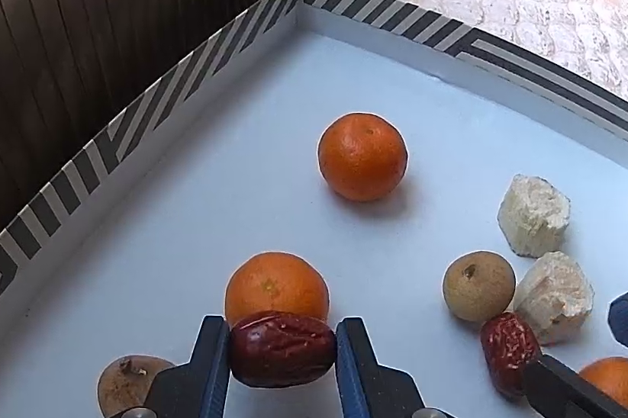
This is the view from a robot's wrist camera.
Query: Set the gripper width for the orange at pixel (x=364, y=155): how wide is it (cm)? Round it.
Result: 3 centimeters
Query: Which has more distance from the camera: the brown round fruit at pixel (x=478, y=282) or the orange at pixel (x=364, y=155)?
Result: the orange
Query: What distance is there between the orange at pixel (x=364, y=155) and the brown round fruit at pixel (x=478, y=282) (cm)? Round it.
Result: 6 centimeters
